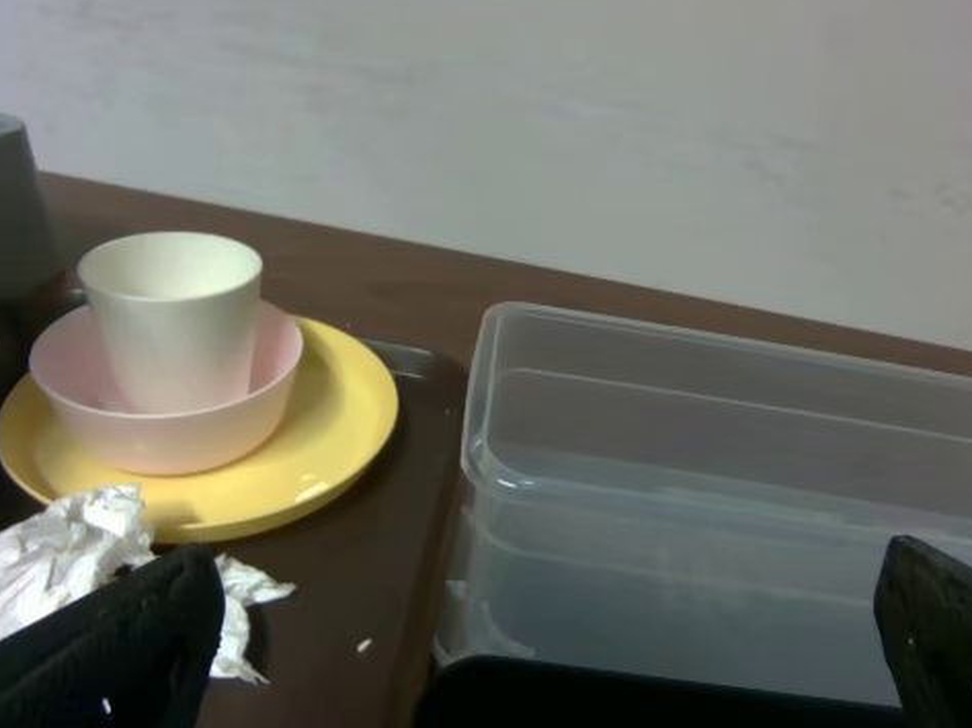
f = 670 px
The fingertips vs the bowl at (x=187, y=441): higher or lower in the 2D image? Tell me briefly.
The fingertips are lower in the 2D image.
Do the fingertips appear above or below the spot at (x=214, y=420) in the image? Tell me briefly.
In the image, the fingertips are below the spot at (x=214, y=420).
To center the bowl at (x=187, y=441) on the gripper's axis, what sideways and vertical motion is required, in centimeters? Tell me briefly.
It's 15.7 centimeters left and 8.7 centimeters down.
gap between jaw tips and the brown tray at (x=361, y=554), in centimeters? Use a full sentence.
The brown tray is located 22.3 centimeters from the end effector's fingertips.
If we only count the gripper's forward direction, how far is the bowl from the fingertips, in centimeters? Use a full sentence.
Ignoring sideways offset, the bowl is ahead of the fingertips along the tool axis by 18.1 centimeters.
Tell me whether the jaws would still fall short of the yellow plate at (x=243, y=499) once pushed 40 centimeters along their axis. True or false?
False.
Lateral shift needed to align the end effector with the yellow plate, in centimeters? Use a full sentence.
With respect to the gripper tips, the lateral displacement of the yellow plate is 13.7 centimeters left.
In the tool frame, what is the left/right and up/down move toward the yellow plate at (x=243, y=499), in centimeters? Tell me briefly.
You'd move 13.7 centimeters left and 11.7 centimeters down.
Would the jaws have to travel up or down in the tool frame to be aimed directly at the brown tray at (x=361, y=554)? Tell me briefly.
You'd move down.
